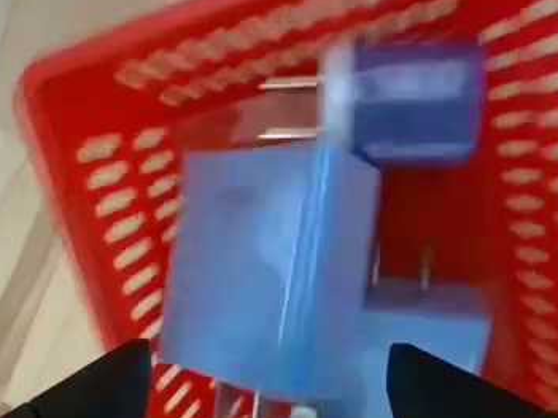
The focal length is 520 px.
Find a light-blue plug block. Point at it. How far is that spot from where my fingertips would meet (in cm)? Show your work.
Where the fingertips would meet: pixel (267, 364), depth ≈ 11.0 cm
Light-blue plug block: pixel (266, 290), depth ≈ 10.7 cm
Ahead = object depth - fingertip depth = 10.7 - 11.0 = -0.3 cm
Right of the fingertips ≈ 0.0 cm
Down from the fingertips ≈ -1.6 cm
Straight-line distance = sqrt(ahead^2 + right^2 + down^2) = sqrt((-0.3)^2 + 0.0^2 + (-1.6)^2) = 1.6 cm
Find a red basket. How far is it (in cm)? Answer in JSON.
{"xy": [527, 218], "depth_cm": 12.7}
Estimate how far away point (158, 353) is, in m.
0.14
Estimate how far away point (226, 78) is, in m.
0.13
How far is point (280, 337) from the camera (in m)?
0.10
